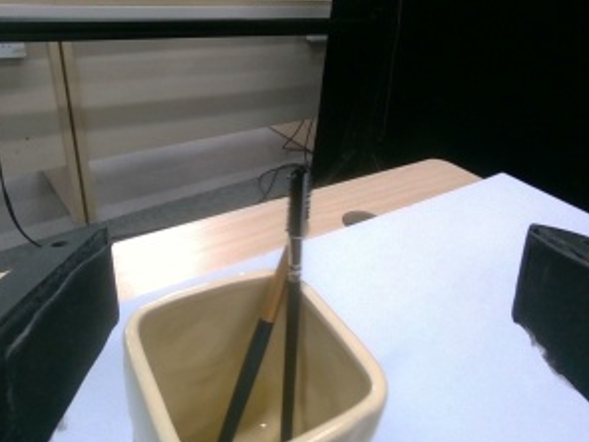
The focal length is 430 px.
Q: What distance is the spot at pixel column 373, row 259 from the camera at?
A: roughly 40.5 centimeters
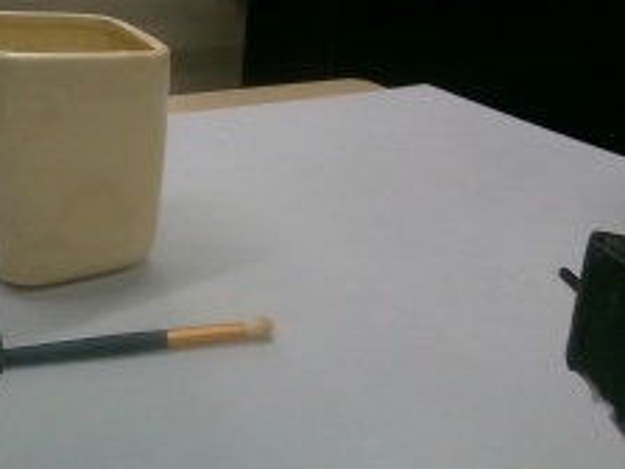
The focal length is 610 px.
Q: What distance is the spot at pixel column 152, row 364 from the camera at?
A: roughly 24.3 centimeters
